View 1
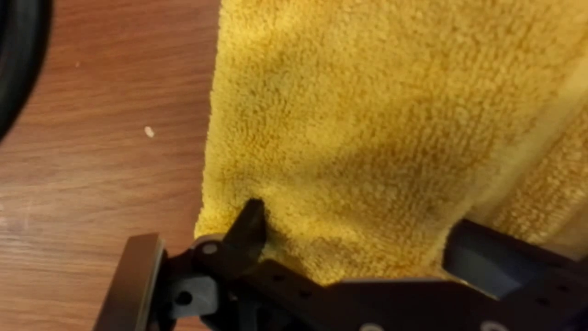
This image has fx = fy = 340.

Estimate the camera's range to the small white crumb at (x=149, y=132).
15.7 centimeters

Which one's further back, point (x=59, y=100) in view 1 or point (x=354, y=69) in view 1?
Point (x=59, y=100) in view 1

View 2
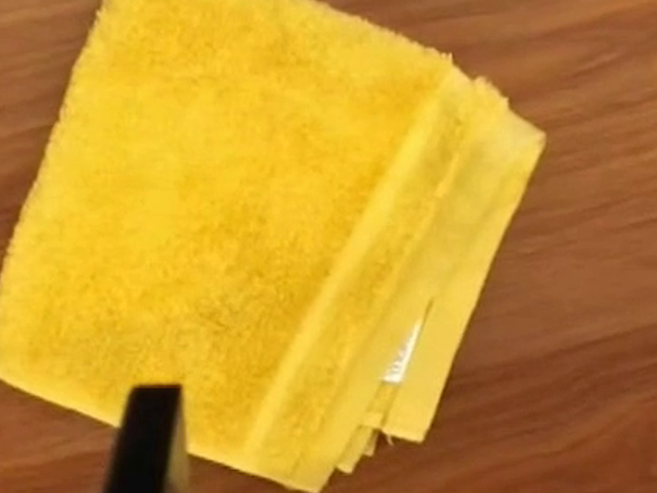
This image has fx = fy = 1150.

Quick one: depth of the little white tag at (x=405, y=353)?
43.5 centimeters

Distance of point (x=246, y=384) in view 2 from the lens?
44.0 centimeters

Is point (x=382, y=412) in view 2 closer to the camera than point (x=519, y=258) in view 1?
No

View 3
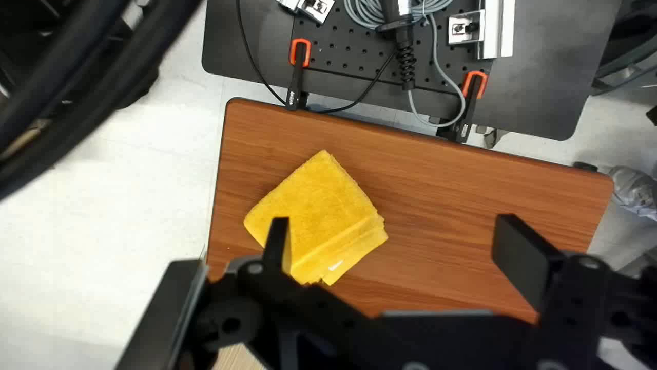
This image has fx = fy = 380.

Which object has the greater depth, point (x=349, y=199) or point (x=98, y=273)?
Point (x=98, y=273)

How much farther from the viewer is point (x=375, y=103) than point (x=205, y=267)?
47.5 centimeters

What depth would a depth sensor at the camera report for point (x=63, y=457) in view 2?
46.6 centimeters

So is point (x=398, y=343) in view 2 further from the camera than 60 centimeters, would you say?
No

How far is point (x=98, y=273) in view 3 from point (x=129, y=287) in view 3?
13.5 centimeters

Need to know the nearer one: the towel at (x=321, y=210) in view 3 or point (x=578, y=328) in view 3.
Point (x=578, y=328) in view 3

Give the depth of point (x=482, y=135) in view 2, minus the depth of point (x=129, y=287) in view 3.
-115.4 centimeters

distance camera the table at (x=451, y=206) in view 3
57.9 centimeters

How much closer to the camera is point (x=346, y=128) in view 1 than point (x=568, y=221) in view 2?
32.5 centimeters

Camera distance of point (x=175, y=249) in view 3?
148.9 centimeters

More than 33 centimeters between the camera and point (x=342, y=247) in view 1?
No

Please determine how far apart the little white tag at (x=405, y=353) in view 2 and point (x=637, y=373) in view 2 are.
10.4 centimeters

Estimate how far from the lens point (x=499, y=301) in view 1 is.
7.8 centimeters

